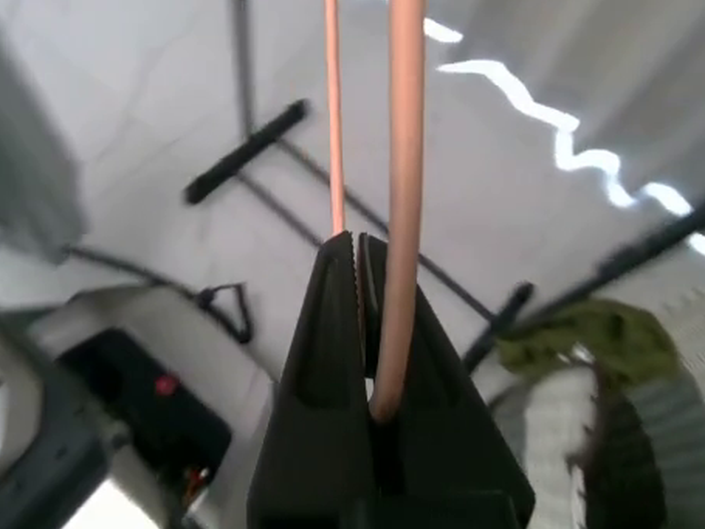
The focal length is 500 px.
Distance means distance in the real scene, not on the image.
point-to-point distance the spot at 694,397–the spot at 682,387 - 2.5cm
the spot at 642,186 vs the spot at 191,248 farther - The spot at 642,186
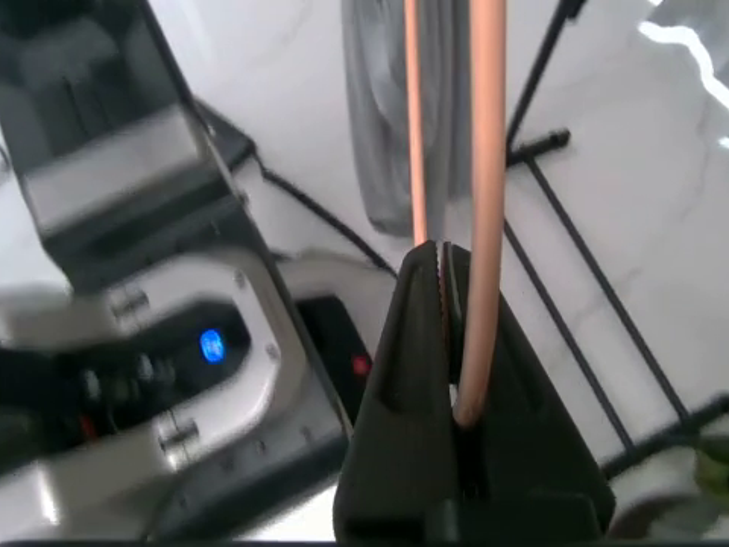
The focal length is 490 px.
point-to-point distance the spot at 684,479–the spot at 184,122 - 110.7cm
the spot at 184,122 vs the spot at 237,421 farther - The spot at 184,122
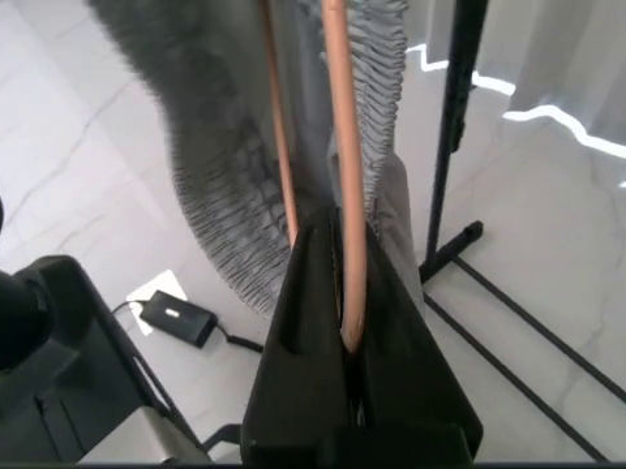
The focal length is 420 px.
point-to-point distance the spot at 494,278–the spot at 600,314 - 24.8cm
the spot at 149,153 vs the spot at 600,314 farther - The spot at 149,153
